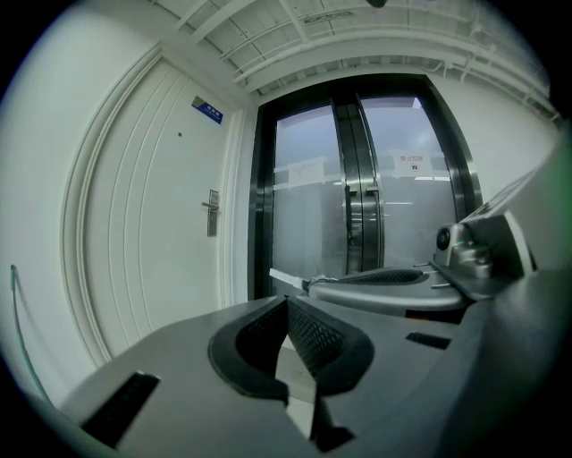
Q1. Range to the spot at pixel (x=225, y=169)? Give it in inches. Number only.
A1. 38.1

Q2. Is it more than 52 inches from the camera to the spot at pixel (x=354, y=241)? Write 1 for yes and 0 for no.
A2. 0

Q3. Which of the two, the spot at pixel (x=205, y=178) or the spot at pixel (x=307, y=188), is further from the camera?
A3. spot at pixel (x=307, y=188)

Q4. If you measured straight from the spot at pixel (x=205, y=178) to the spot at pixel (x=332, y=123) with a ruler, what would you get? Give it in inches. Number only.
A4. 46.8

Q5. How far from the spot at pixel (x=354, y=241) is the spot at pixel (x=225, y=169)? Give it in inches. Number only.
A5. 43.9

